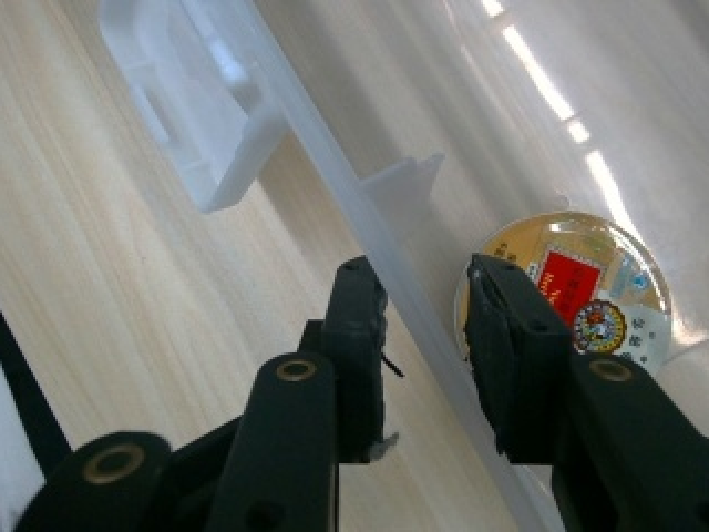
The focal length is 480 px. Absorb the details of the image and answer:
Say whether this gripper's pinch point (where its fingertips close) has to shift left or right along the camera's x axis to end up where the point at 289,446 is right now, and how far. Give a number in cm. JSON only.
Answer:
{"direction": "left", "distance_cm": 2.3}

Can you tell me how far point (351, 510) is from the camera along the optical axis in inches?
6.98

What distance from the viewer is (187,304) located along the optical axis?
0.189 m

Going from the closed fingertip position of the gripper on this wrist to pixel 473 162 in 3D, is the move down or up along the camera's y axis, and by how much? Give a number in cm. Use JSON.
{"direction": "up", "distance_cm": 4.7}

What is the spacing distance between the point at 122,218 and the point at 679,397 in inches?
8.80

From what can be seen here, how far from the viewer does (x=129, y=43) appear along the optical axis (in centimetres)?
12.4

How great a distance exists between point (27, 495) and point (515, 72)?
0.252 metres

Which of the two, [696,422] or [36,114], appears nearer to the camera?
[696,422]

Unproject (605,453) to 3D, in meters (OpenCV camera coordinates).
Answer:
(0.030, 0.022, 0.056)

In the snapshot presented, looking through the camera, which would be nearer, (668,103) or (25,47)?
(668,103)

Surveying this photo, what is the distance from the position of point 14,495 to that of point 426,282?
0.180 metres

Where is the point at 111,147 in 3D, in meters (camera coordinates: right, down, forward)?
(-0.096, -0.047, 0.197)

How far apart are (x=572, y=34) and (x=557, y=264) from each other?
100 millimetres

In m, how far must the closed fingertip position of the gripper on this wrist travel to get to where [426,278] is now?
0.072

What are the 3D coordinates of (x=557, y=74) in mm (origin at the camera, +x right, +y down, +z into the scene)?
(81, -76, 186)

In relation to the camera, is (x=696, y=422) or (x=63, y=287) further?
(x=63, y=287)

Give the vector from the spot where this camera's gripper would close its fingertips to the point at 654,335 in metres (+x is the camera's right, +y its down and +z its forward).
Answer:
(0.081, 0.016, 0.037)

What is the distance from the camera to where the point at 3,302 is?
0.644ft

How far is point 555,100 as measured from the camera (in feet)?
0.607

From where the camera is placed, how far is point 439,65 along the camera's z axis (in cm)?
18.9

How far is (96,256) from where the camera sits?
0.637ft

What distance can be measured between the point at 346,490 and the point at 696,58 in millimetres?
216

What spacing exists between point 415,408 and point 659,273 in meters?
0.096

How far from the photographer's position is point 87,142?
0.650 ft

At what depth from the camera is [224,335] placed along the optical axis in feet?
0.614
